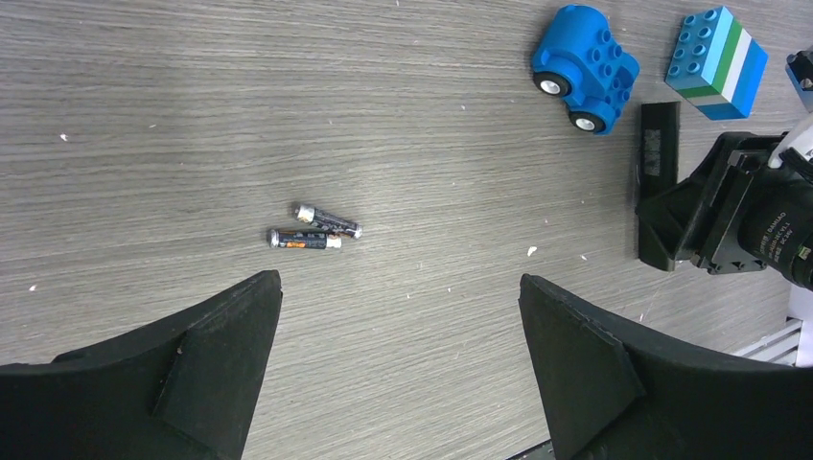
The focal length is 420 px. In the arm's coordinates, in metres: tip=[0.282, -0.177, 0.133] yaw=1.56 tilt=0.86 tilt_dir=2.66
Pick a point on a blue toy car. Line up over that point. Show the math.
Blue toy car: pixel (585, 71)
Going straight down, the gripper lands at: (313, 240)
Gap right in the image ≈ 0.188 m
Gap up in the image ≈ 0.111 m
Image right, in the arm's axes = (cos(yaw), sin(yaw)) = (cos(1.56), sin(1.56)) = (0.011, 1.000)
Image up, in the arm's axes = (-sin(yaw), cos(yaw)) = (-1.000, 0.011)
Move = gap right × image right + gap up × image up = 0.188 × (0.011, 1.000) + 0.111 × (-1.000, 0.011) = (-0.109, 0.189) m
Target = tip + move = (0.282, -0.177) + (-0.109, 0.189) = (0.173, 0.012) m
Distance to move = √((-0.109)² + 0.189²) = 0.218 m
Lined up to begin with (within 0.02 m)? 0.218 ≥ 0.02, so no
